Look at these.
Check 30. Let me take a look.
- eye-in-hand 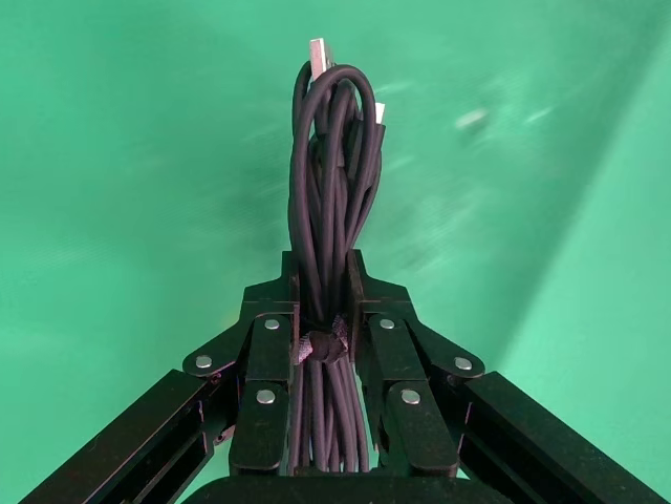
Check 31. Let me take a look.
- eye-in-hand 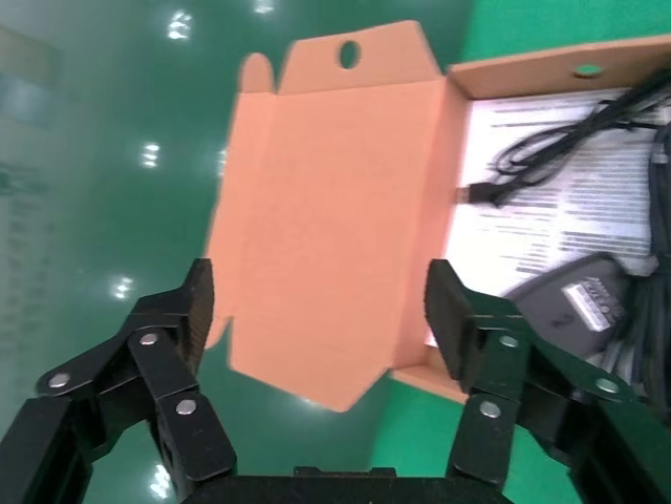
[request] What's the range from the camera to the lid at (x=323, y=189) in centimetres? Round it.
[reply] 43 cm
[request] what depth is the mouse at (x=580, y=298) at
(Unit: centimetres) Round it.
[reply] 30 cm
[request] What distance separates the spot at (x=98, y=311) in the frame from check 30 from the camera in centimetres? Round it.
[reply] 19 cm
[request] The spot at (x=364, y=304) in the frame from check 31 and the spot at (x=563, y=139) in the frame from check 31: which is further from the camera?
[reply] the spot at (x=364, y=304) in the frame from check 31
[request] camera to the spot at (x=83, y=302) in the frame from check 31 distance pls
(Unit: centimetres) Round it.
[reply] 70 cm
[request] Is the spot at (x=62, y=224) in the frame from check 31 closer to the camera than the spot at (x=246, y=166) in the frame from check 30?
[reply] no
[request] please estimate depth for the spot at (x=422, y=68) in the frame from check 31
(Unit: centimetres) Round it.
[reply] 38 cm
